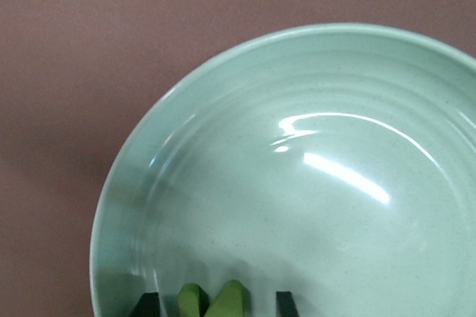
Prompt: For the plate at (332,165) to come in line with the fixed gripper, does it have to move right?
Response: No

Prompt: As seen in this image, should the gripper go down or up to get clear of the plate at (332,165)?
Response: Down

